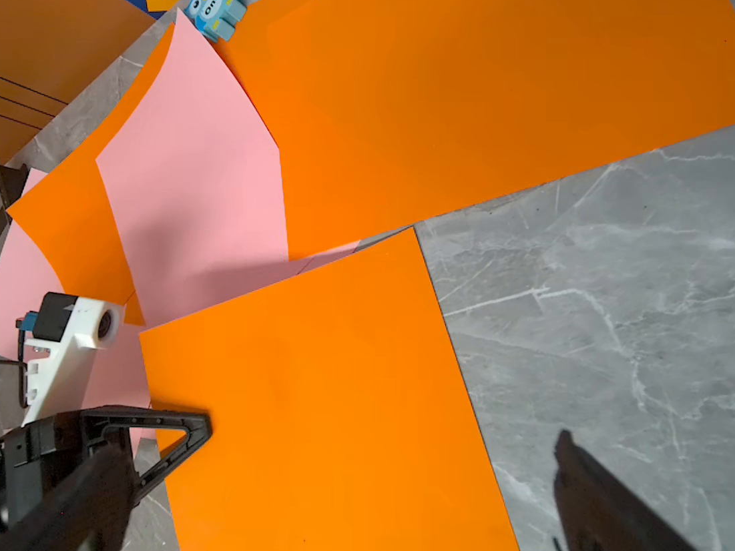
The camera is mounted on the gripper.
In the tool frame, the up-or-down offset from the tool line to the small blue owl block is 2.3in up.
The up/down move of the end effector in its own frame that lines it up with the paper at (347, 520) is 8.1in down.
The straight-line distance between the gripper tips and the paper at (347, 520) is 9.2in.
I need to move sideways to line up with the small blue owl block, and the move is 4.9in left.
